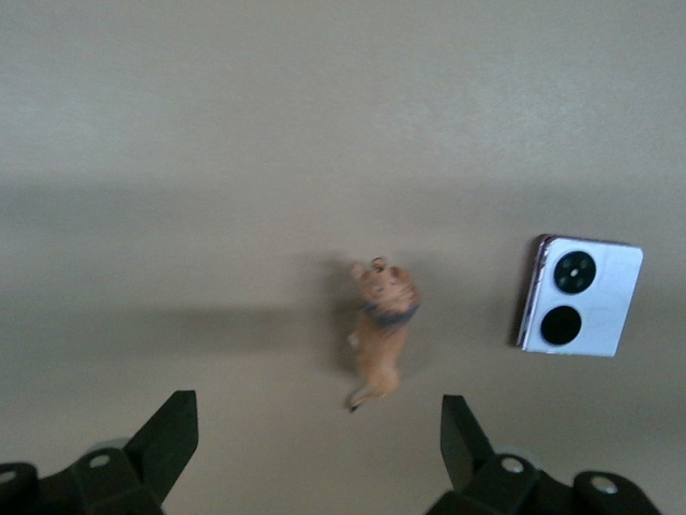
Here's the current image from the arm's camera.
Does a 20 cm forward stroke of the gripper carry the fingertips past the phone? Answer: yes
In the wrist camera image, does the phone need to be moved right or left to be at the lion statue? Answer: left
